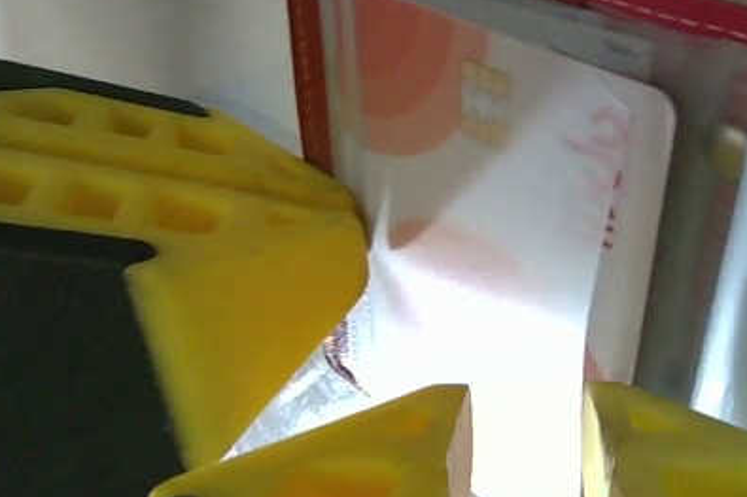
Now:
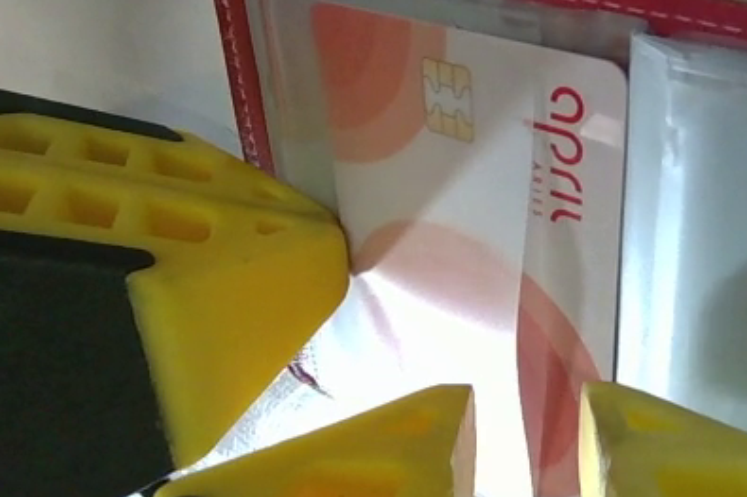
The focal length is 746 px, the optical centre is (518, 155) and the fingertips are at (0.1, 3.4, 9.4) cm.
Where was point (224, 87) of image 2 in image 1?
[285, 73]
